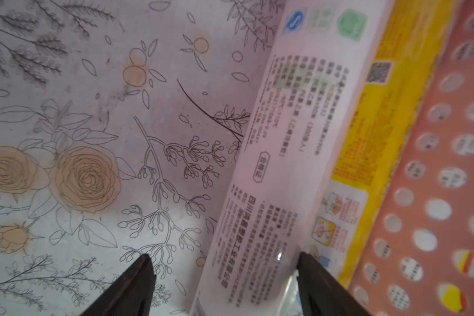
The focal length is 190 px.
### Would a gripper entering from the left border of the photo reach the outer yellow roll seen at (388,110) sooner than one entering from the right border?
no

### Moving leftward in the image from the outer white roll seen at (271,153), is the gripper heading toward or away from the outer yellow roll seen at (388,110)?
away from

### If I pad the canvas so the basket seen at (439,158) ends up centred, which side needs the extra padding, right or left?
right

